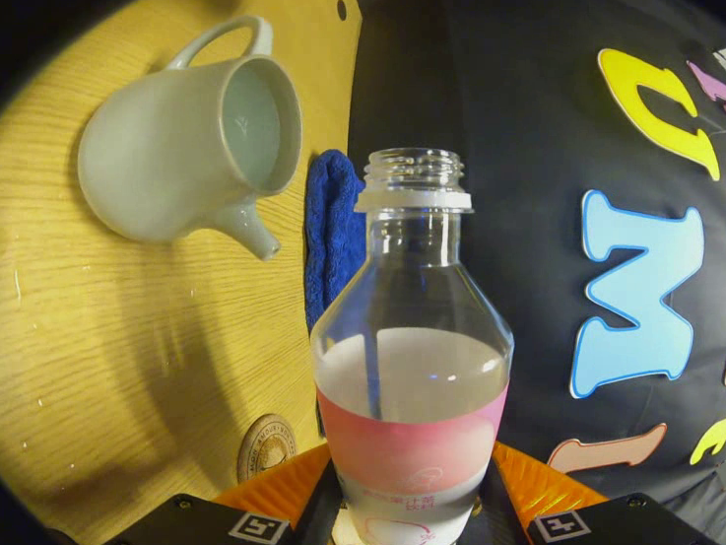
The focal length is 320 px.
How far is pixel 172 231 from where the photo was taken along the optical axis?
4.70 inches

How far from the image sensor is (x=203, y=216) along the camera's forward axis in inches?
4.55

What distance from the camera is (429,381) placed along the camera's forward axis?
6.3 cm

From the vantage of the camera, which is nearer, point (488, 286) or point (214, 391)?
point (214, 391)

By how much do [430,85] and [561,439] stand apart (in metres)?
0.746

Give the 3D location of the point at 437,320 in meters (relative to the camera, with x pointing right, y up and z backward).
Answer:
(0.017, -0.012, -0.069)

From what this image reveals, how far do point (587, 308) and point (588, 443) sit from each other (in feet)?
1.152

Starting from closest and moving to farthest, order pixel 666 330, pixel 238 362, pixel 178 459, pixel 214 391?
pixel 178 459
pixel 214 391
pixel 238 362
pixel 666 330

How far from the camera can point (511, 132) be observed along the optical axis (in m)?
0.375

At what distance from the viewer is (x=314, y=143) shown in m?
0.352

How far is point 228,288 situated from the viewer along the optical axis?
0.687ft

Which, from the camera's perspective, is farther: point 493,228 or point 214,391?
point 493,228

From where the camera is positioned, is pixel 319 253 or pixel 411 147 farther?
pixel 411 147

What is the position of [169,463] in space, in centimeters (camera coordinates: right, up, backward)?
(-11.7, -11.4, -11.9)

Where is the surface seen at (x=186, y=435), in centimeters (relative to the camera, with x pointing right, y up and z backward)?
(-11.1, -10.3, -14.2)

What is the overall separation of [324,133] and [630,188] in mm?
468

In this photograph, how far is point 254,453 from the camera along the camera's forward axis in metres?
0.198

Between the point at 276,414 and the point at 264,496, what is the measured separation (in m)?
0.190

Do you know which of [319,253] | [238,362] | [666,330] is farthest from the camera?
[666,330]

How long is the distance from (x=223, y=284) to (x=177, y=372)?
0.250ft

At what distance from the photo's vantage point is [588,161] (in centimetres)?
35.2

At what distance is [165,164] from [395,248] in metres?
0.085

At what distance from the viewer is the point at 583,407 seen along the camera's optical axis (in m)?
0.410
